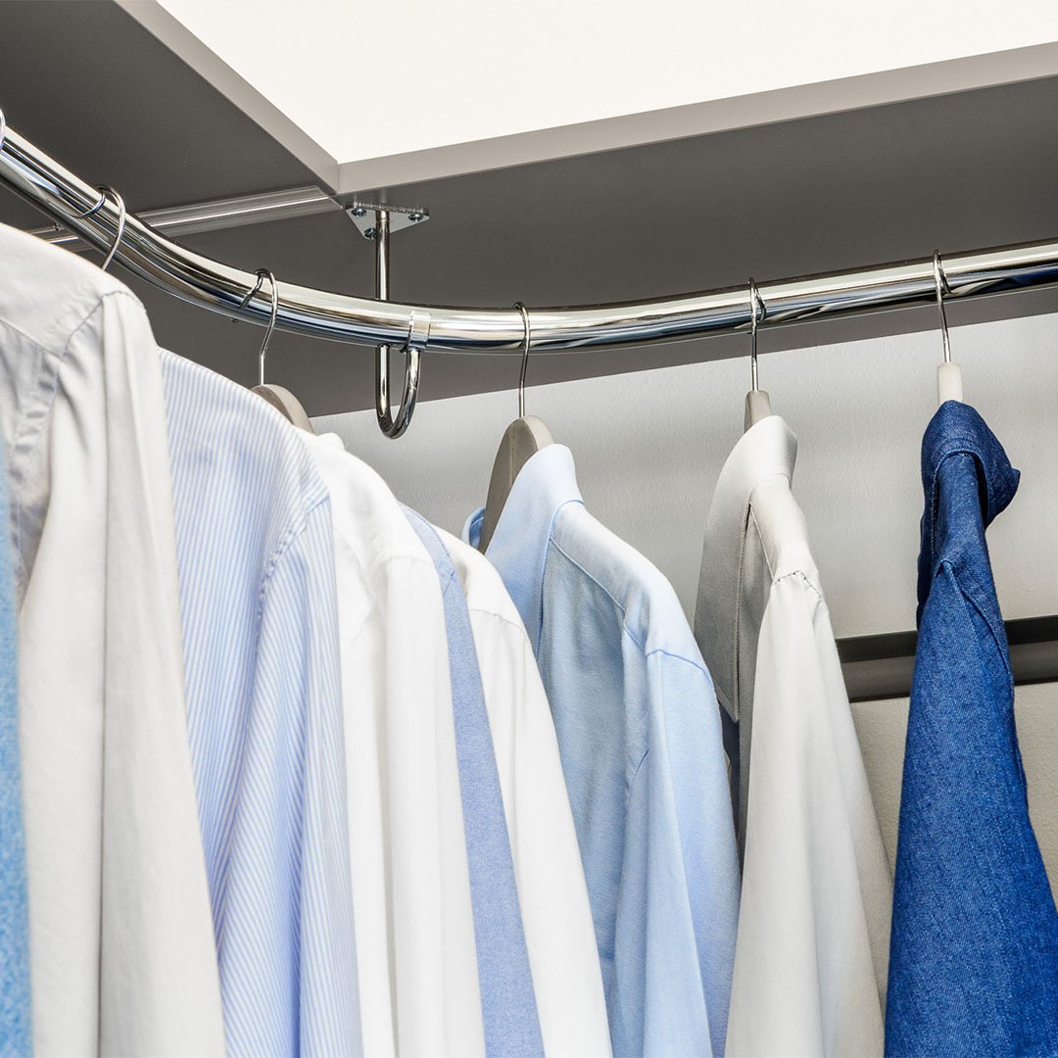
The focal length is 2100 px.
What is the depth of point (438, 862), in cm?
90.4
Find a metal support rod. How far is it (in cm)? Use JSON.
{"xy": [382, 296], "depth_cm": 124.2}
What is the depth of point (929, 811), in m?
0.96
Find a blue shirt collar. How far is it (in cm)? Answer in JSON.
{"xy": [528, 529], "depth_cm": 116.1}
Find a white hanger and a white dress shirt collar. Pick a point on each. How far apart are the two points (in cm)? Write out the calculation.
White hanger: pixel (514, 448), depth ≈ 120.6 cm
White dress shirt collar: pixel (730, 546), depth ≈ 116.1 cm
Offset in the image plane ≈ 13.2 cm
Depth offset = 120.6 - 116.1 = 4.5 cm
Distance = √(offset in the image plane² + depth offset²) = √(13.2² + 4.5²) = 13.9 cm
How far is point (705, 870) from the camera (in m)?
1.05
